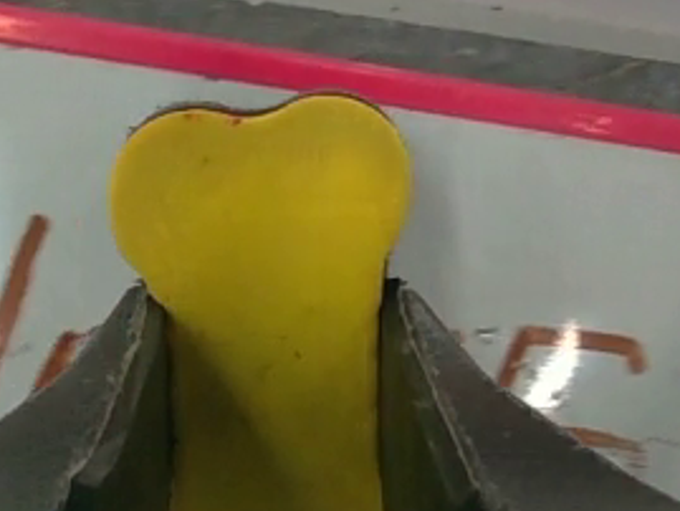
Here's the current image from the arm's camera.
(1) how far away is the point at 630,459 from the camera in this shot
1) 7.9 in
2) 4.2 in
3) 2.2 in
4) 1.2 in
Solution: 1
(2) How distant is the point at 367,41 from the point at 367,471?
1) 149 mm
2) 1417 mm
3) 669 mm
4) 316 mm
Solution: 4
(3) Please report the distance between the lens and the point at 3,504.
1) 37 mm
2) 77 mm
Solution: 2
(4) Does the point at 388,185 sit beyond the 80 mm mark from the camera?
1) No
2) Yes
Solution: 2
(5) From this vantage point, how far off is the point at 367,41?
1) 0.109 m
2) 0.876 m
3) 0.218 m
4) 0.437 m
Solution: 4
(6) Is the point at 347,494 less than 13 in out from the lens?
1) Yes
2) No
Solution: 1
